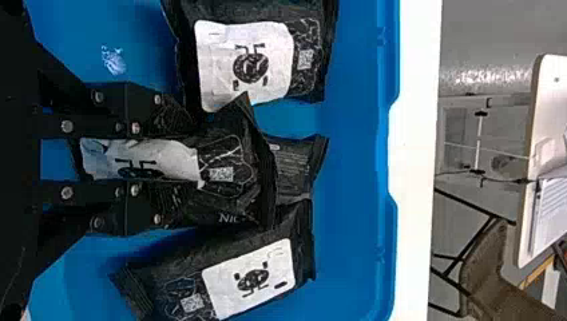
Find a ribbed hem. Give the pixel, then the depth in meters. not in the image
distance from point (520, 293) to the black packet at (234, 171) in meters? about 1.876 m
